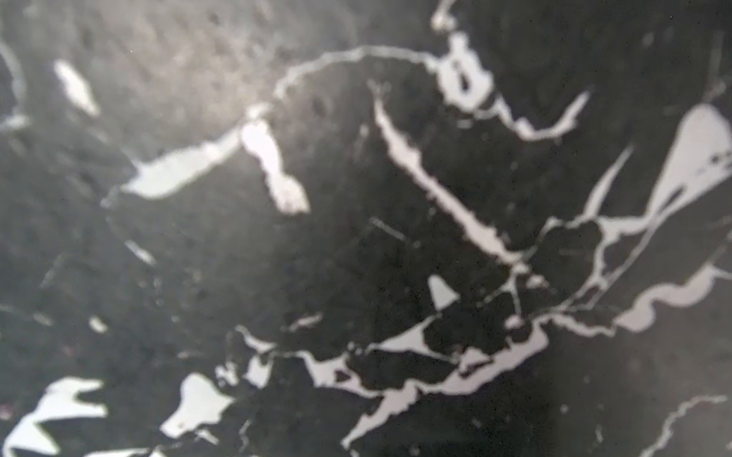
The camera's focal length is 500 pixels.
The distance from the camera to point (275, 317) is 7.0 cm.
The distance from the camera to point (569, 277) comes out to 6.0 cm.
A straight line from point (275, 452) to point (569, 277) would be 5.4 cm long.
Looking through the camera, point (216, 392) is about 7.9 cm away.
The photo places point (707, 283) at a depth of 5.7 cm.
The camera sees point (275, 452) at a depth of 8.4 cm.
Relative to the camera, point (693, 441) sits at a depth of 7.1 cm.
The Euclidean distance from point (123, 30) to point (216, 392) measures 4.6 cm.
